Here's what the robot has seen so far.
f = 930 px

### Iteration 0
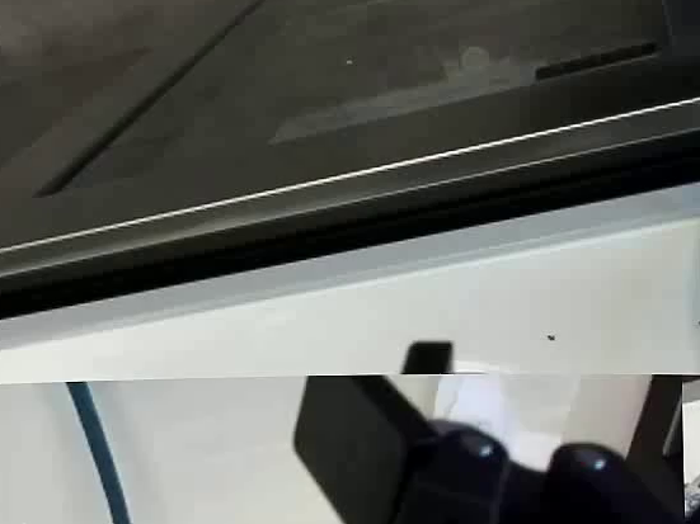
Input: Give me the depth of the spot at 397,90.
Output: 75.1 cm

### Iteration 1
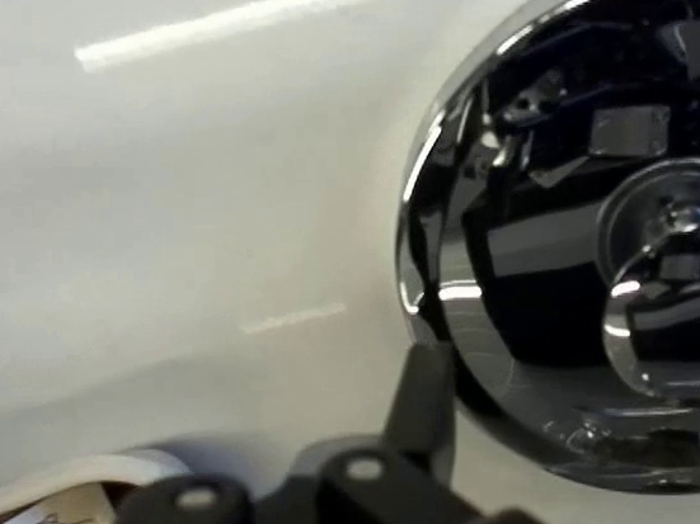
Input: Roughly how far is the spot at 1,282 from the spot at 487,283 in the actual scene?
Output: 11.6 cm
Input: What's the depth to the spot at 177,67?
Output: 20.8 cm
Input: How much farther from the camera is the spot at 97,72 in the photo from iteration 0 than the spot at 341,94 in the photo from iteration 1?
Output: 123.5 cm
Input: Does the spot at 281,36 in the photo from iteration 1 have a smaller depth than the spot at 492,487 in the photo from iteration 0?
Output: no

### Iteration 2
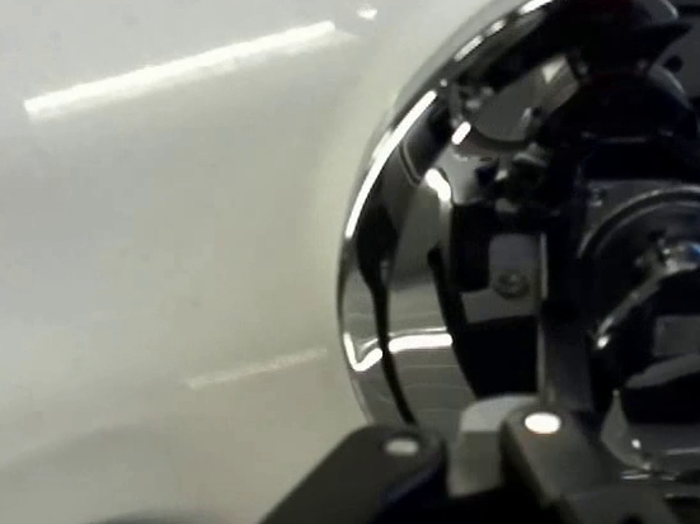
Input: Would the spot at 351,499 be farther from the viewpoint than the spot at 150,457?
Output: no
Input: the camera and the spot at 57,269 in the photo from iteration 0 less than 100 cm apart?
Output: yes
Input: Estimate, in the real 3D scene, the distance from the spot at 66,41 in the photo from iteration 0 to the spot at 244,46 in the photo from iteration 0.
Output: 54.9 cm
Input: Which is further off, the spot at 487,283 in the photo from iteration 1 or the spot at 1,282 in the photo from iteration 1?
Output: the spot at 1,282 in the photo from iteration 1
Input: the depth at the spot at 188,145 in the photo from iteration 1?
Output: 21.6 cm
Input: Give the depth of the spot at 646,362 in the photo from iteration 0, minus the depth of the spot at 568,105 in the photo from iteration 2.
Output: 34.4 cm
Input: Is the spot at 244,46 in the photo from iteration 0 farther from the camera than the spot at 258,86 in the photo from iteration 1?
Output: yes
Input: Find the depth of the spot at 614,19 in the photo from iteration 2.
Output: 15.0 cm
